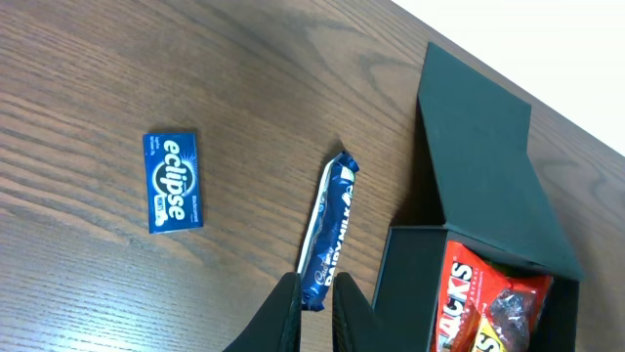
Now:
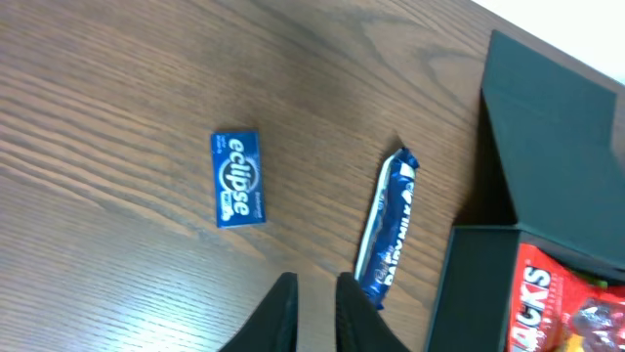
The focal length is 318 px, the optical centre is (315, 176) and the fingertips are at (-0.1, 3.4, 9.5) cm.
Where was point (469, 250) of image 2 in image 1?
[404, 249]
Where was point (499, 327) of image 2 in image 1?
[427, 319]
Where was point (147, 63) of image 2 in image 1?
[70, 55]
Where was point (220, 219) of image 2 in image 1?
[153, 224]
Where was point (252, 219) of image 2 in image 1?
[188, 223]
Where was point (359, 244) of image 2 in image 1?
[301, 246]
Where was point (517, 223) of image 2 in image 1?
[445, 223]
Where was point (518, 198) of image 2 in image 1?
[446, 201]
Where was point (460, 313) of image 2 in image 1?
[395, 309]
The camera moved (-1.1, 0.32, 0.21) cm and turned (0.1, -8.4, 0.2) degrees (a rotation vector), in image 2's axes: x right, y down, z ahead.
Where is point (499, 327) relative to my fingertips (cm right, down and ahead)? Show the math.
In image 1: (427, 319)
Lens distortion: small
With the camera's turn undone = (427, 319) rotated by (-0.1, 8.4, -0.2) degrees = (483, 329)
Shift in x = 483 - 499 = -16 px
Pixels from centre = 483 - 315 = 168 px
Depth = (focal length * move right - pixels from centre * move ahead) / shift = (318 * (-1.1) - 168 * 0.21) / (-16) = (-349.8 - 35.28) / (-16) = -385.08 / (-16) = 24.1 cm
Right of the camera ~ 14.2 cm
Down from the camera ~ 11.6 cm
From the fingertips = (right, down, depth) - fingertips = (14.2, 11.6, 24.1) - (-0.1, 3.4, 9.5) = (14.3, 8.2, 14.6) cm
Between the fingers? no
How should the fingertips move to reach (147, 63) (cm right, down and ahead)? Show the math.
In image 1: (70, 55)
Lens distortion: small, but the point shifts too little to triangulate reliably
Estimated depth ~ 27.1 cm
Right of the camera ~ -14.4 cm
Down from the camera ~ -9.8 cm
From the fingertips = (right, down, depth) - fingertips = (-14.4, -9.8, 27.1) - (-0.1, 3.4, 9.5) = (-14.3, -13.2, 17.6) cm
Between the fingers? no
